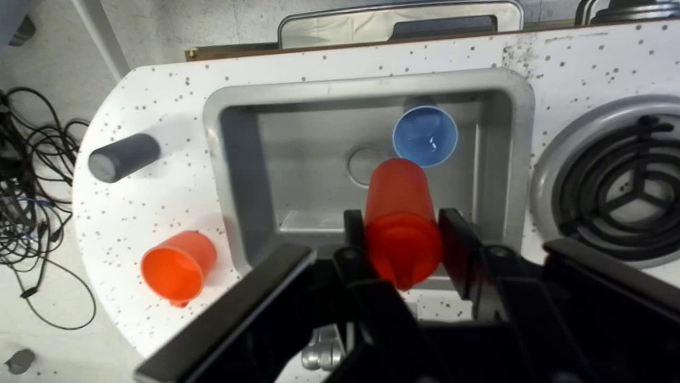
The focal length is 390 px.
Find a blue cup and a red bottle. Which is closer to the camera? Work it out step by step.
Blue cup: pixel (424, 135), depth ≈ 31.5 cm
Red bottle: pixel (398, 185), depth ≈ 17.9 cm
Depths: 17.9 < 31.5
Closer to the camera: red bottle
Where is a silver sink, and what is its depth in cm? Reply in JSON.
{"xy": [318, 89], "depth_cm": 29.2}
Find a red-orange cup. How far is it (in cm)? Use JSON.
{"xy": [178, 268], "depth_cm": 35.4}
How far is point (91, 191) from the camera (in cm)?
36.7
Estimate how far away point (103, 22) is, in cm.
75.0
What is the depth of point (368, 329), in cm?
8.7
